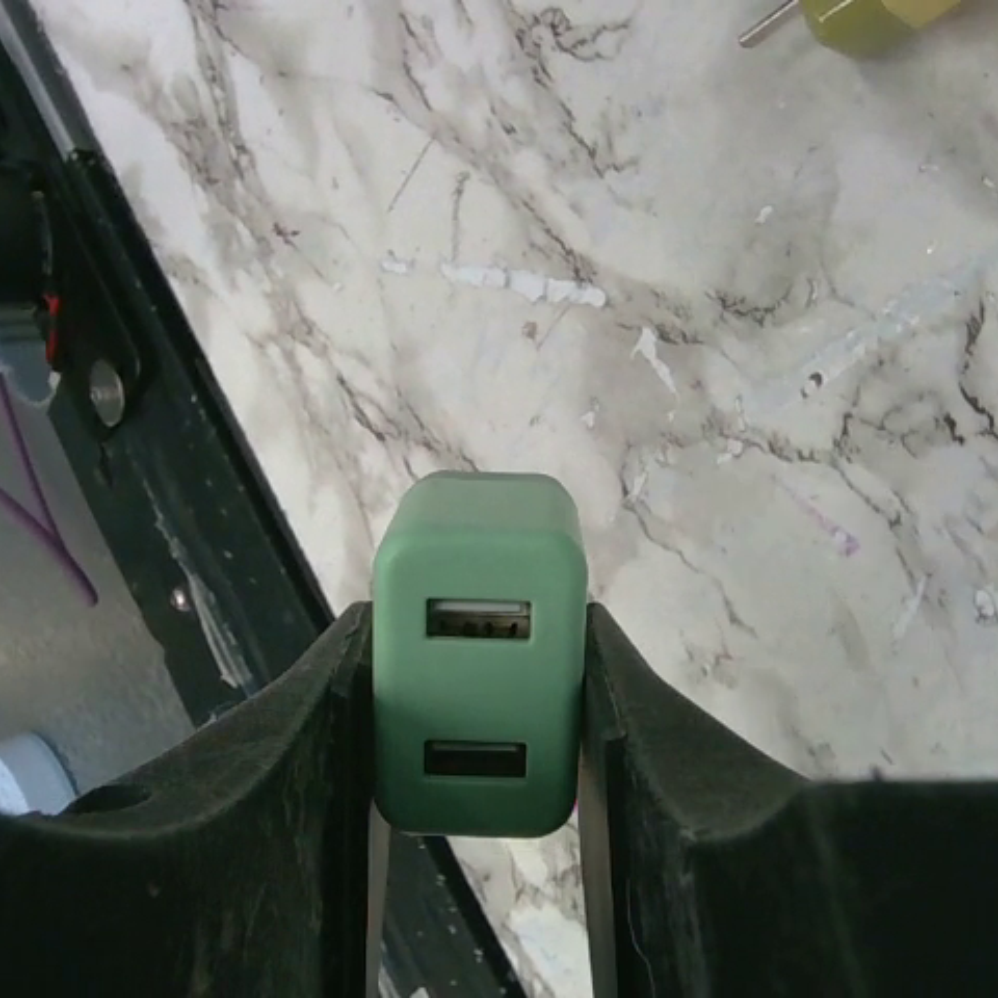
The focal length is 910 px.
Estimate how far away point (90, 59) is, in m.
0.379
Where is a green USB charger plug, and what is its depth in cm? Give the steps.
Pixel: (479, 624)
Opposite edges: (373, 654), (583, 654)
Size in pixels = 583 - 373 = 210 px
Physical size ≈ 2.6 cm
Distance from the camera = focal length × physical size / size in pixels = 910 × 2.6 / 210 = 11.3 cm
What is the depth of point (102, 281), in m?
0.394
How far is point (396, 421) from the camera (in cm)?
30.2
